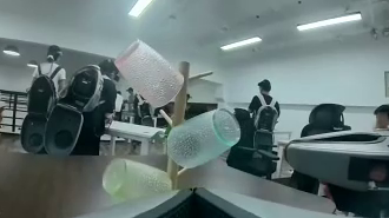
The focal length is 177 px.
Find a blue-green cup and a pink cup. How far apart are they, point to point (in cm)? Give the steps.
Blue-green cup: pixel (205, 137), depth ~ 24.9 cm
Pink cup: pixel (150, 72), depth ~ 26.1 cm
Gap across the image ~ 12.5 cm
Depth gap = 26.1 - 24.9 = 1.2 cm
Total distance = sqrt(gap across the image**2 + depth gap**2) = sqrt(12.5**2 + 1.2**2) = 12.6 cm
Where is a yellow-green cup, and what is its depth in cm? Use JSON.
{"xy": [133, 179], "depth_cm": 24.3}
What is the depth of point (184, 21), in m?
4.71
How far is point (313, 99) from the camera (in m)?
4.23
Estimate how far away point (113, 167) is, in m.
0.26
